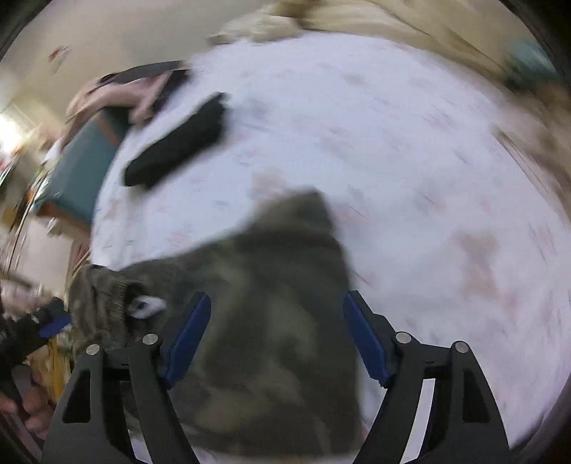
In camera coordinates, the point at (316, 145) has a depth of 30.1 centimeters.
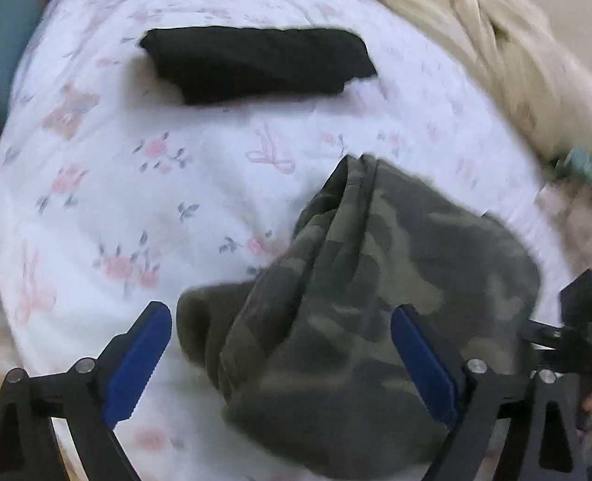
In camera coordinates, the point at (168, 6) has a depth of 31.5 centimeters.
